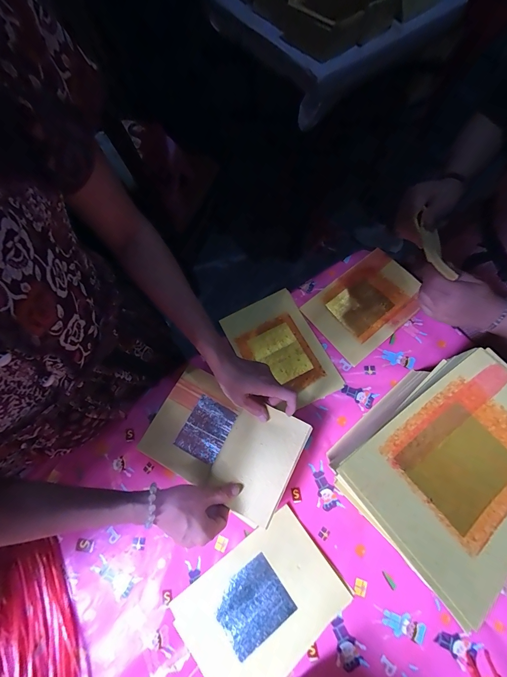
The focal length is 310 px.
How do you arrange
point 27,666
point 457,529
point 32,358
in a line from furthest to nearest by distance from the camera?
1. point 27,666
2. point 457,529
3. point 32,358

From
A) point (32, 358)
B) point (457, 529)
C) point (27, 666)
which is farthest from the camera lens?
point (27, 666)

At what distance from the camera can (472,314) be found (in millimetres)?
452

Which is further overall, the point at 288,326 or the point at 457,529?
the point at 288,326

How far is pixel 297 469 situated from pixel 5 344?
0.458 m

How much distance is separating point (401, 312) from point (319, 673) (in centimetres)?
58.7

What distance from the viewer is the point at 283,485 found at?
1.542 ft

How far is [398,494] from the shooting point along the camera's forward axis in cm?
31.8

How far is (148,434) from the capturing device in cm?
50.3

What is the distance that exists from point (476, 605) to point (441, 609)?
264 millimetres

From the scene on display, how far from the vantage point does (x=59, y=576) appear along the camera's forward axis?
1.614 ft

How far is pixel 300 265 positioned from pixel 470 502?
1.344m

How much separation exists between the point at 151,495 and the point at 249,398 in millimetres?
182

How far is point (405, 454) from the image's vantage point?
34.1cm

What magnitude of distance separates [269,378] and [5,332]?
322mm

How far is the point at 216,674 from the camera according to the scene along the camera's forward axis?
17.41 inches

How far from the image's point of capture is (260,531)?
0.501m

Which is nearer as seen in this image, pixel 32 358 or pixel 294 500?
pixel 32 358

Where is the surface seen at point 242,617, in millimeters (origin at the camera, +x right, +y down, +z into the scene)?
(-16, 412, 462)

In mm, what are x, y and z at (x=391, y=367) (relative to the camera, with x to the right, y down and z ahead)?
(261, 55, 591)

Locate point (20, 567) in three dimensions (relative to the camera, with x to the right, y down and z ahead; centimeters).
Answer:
(-36.8, 36.1, 49.3)

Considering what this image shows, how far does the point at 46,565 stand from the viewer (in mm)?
496

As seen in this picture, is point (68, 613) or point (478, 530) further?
point (68, 613)
